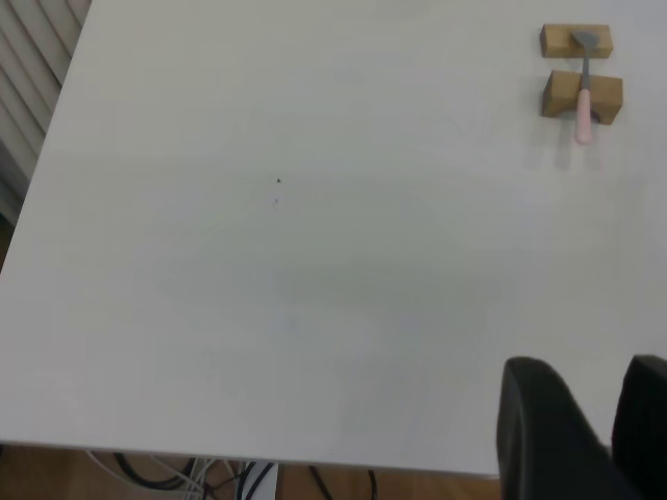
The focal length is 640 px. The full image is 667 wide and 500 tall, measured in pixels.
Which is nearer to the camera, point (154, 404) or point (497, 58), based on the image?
point (154, 404)

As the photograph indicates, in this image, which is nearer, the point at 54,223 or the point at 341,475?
the point at 54,223

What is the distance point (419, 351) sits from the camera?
487 millimetres

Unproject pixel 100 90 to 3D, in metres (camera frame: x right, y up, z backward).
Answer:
(-0.228, 0.160, -0.613)

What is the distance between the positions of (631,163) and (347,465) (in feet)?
1.165

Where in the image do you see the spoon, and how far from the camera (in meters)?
(583, 114), 0.544 meters

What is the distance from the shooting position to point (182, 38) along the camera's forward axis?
64.1 centimetres

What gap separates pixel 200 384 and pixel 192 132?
0.238 meters

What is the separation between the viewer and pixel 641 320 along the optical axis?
0.495 metres

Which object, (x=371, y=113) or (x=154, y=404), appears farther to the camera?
(x=371, y=113)

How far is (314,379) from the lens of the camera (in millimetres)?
479

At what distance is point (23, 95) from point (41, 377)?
329 millimetres

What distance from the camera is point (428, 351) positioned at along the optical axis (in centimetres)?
48.7

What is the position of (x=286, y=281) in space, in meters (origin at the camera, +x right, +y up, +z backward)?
(-0.044, -0.020, -0.516)

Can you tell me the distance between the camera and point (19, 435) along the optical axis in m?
0.466

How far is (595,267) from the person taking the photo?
1.693ft

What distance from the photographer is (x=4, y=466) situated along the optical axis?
55.06 inches

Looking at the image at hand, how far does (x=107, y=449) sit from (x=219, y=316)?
123mm
